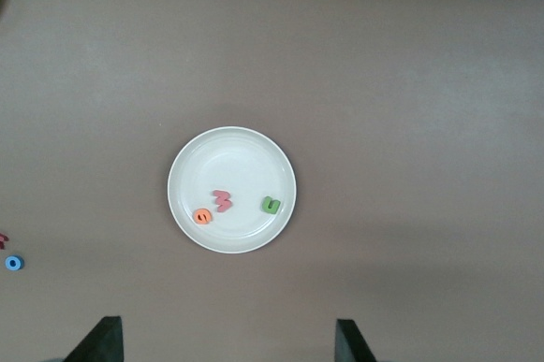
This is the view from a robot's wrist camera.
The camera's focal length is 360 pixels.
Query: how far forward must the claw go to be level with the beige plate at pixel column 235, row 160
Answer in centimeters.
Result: 41.7
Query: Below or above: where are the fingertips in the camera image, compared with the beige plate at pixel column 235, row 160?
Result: below
